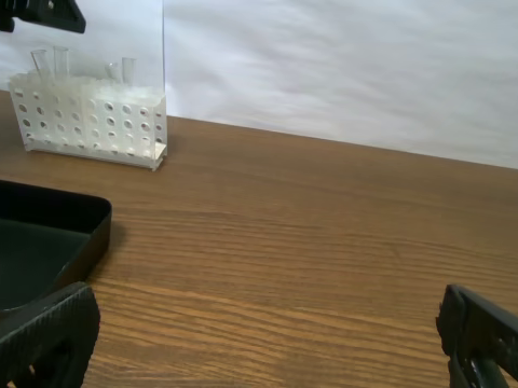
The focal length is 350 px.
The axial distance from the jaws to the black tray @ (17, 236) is 0.199 m.
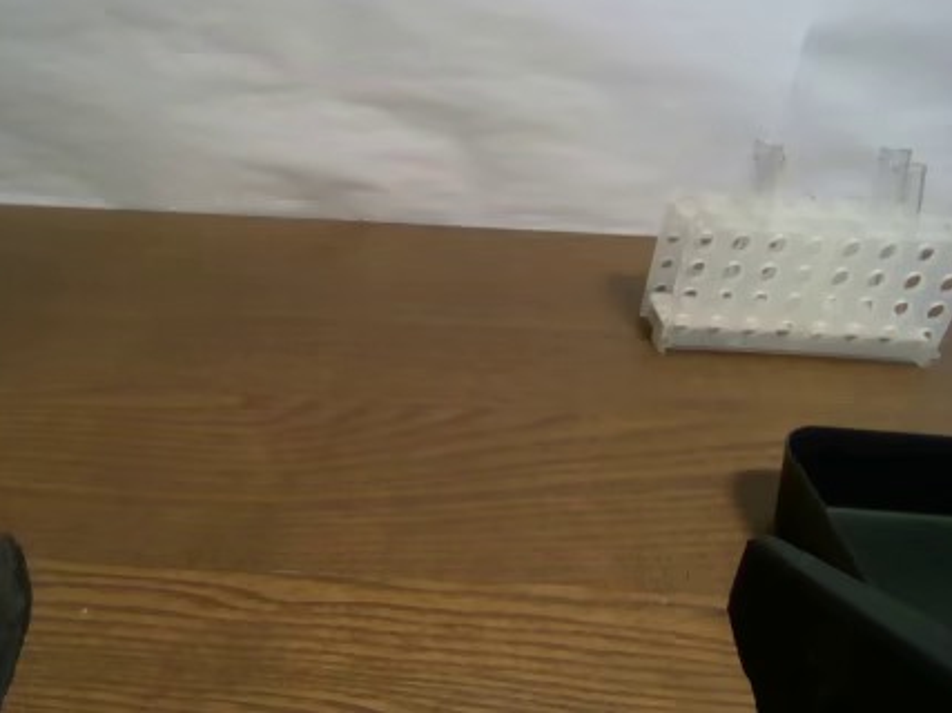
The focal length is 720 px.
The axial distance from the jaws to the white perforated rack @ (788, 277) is 0.351 m.
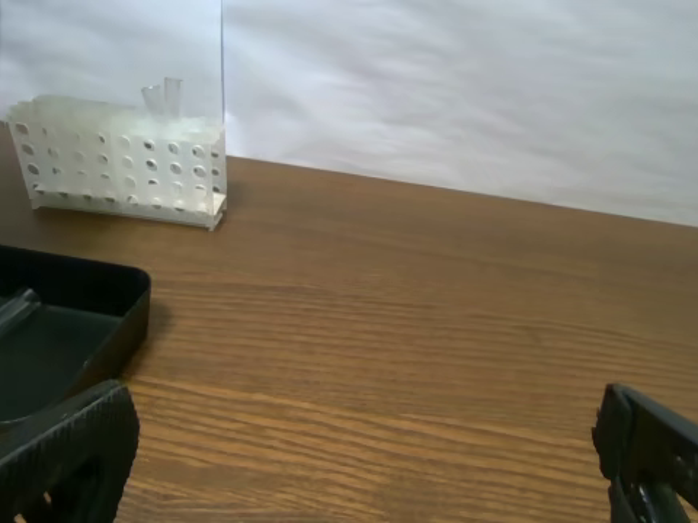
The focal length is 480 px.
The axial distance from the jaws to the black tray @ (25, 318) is 0.198 m.
